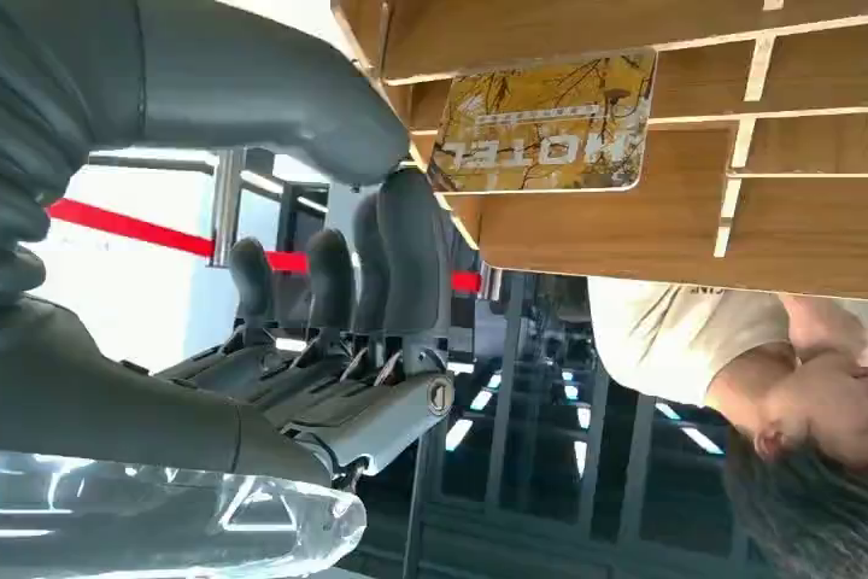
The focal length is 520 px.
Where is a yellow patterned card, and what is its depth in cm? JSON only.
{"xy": [545, 123], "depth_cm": 13.1}
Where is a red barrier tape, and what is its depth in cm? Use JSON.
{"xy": [72, 211], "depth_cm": 100.9}
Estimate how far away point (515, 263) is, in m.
0.23
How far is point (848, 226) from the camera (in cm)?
17.7
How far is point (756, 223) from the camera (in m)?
0.19
